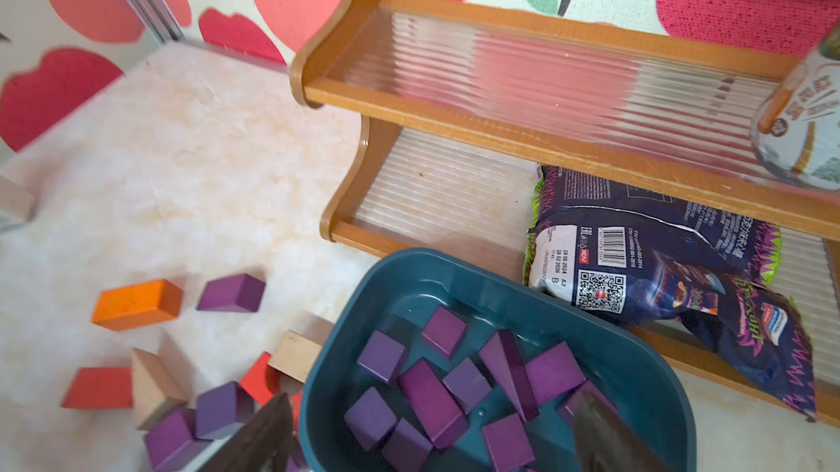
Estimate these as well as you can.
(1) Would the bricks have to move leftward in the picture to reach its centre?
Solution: yes
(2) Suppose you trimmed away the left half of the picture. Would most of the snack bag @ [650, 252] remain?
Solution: yes
